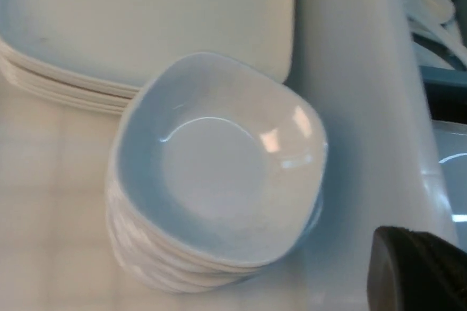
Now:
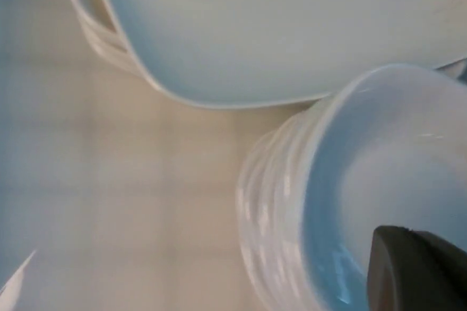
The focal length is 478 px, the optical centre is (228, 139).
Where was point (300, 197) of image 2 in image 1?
[119, 140]
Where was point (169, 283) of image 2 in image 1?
[54, 264]
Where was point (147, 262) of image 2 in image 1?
[36, 248]
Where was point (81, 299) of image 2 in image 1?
out of view
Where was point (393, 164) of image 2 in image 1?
[195, 132]
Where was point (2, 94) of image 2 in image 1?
out of view
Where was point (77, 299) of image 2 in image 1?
out of view
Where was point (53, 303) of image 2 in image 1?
out of view
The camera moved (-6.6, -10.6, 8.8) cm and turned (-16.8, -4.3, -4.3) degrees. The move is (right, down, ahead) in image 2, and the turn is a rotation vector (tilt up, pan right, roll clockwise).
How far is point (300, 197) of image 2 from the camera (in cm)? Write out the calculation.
In image 1: (119, 140)
Lens distortion: small
With the camera's turn undone = (119, 140) rotated by (16.8, 4.3, 4.3) degrees = (158, -10)
Parallax in y = -10 − 197 = -207 px
Pixels from centre = -10 − 139 = -149 px
Depth = (focal length × move down − pixels from centre × move ahead) ÷ parallax = (478 × (-10.6) − (-149) × 8.8) ÷ (-207) = (-5066.8 − (-1311.2)) ÷ (-207) = -3755.6 ÷ (-207) = 18.1 cm
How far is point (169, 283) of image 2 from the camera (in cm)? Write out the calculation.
In image 1: (54, 264)
Lens distortion: small
With the camera's turn undone = (54, 264) rotated by (16.8, 4.3, 4.3) degrees = (95, 109)
Parallax in y = 109 − 283 = -174 px
Pixels from centre = 109 − 139 = -30 px
Depth = (focal length × move down − pixels from centre × move ahead) ÷ parallax = (478 × (-10.6) − (-30) × 8.8) ÷ (-174) = (-5066.8 − (-264)) ÷ (-174) = -4802.8 ÷ (-174) = 27.6 cm
